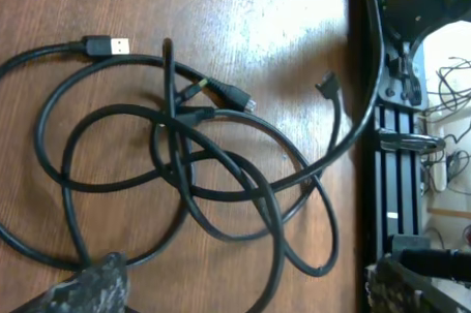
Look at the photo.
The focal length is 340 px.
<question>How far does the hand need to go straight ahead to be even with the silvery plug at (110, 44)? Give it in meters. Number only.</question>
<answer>0.194</answer>
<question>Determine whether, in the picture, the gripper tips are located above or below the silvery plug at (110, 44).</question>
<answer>below</answer>
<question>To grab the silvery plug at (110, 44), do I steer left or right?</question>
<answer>left</answer>
